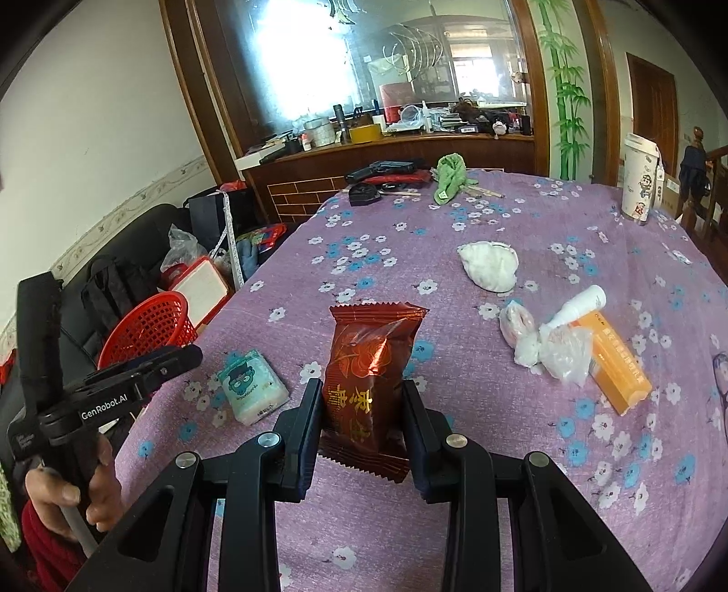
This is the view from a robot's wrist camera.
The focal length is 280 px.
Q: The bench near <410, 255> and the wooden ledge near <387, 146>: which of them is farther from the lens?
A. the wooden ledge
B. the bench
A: A.
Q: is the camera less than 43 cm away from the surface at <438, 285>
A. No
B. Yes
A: B.
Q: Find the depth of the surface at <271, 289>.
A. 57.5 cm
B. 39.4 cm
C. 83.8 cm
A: B.
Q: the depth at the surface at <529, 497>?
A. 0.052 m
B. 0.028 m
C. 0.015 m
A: A.
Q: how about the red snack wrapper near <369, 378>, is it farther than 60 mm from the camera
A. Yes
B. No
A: A.
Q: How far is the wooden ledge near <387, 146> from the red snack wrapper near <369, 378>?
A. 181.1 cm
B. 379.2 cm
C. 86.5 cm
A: C.
